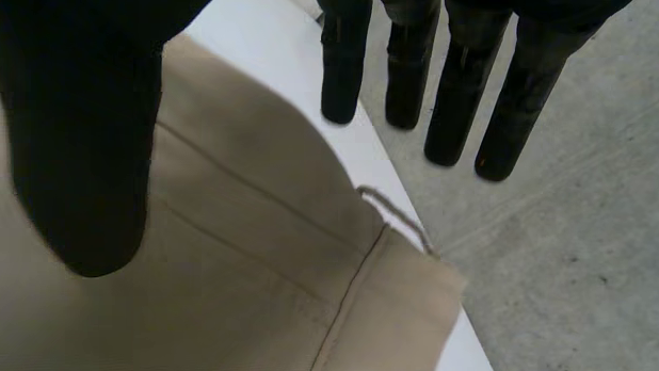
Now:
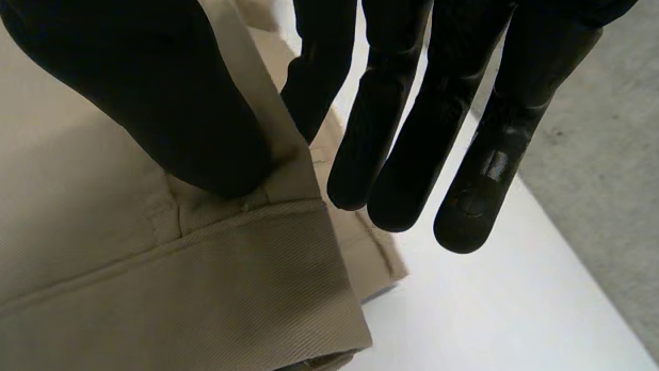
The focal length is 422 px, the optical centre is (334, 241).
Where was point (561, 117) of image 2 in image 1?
[569, 355]
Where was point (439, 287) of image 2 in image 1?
out of view
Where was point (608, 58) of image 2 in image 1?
[627, 304]
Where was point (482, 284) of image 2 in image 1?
out of view
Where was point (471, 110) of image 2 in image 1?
[468, 317]
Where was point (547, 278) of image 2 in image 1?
out of view
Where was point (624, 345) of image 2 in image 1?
out of view
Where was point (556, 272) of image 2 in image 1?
out of view
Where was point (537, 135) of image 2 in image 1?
[540, 367]
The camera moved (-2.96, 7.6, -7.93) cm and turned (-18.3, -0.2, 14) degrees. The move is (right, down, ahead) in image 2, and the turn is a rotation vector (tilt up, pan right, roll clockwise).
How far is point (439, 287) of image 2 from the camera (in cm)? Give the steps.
In image 1: out of view, so can't triangulate
Depth ≈ 33.9 cm
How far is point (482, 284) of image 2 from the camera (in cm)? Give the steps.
In image 1: out of view, so can't triangulate
Depth ≈ 38.2 cm
